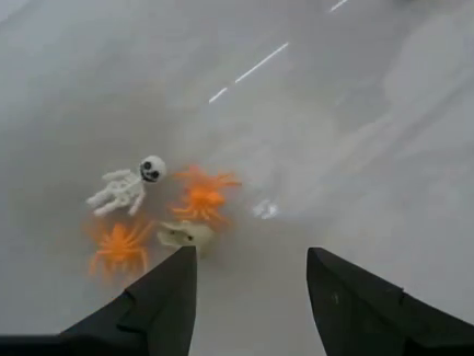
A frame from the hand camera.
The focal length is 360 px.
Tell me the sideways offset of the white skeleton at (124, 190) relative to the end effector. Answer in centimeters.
Looks like 4.9 centimeters left.
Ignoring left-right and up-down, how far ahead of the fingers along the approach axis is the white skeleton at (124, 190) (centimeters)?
3.9 centimeters along the approach axis.
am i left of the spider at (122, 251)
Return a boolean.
false
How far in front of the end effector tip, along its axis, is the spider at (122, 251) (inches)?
1.6 inches in the pointing direction.
